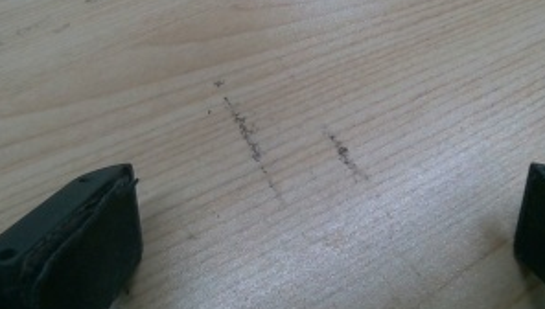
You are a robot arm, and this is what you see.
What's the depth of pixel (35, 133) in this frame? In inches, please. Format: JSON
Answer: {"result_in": 4.4}
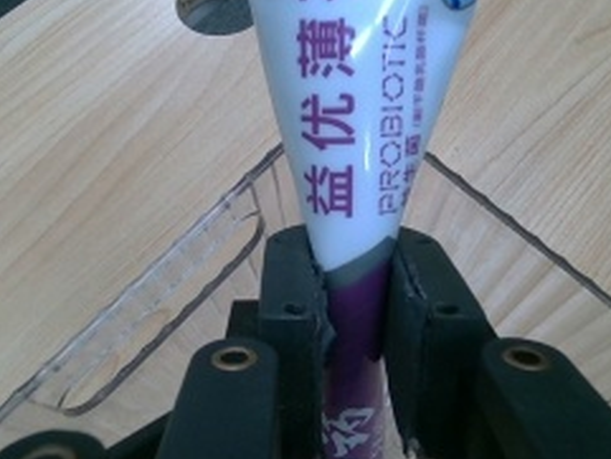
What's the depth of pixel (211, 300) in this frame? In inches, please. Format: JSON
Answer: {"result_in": 8.5}
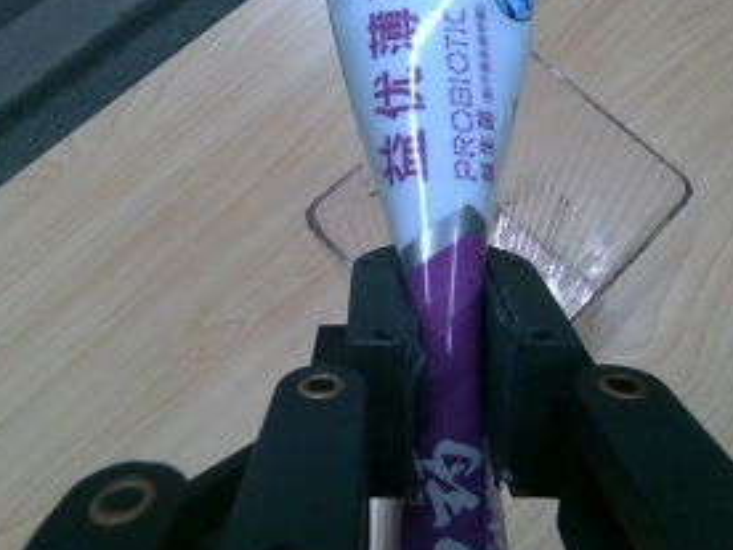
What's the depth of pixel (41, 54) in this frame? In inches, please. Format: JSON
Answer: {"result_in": 48.3}
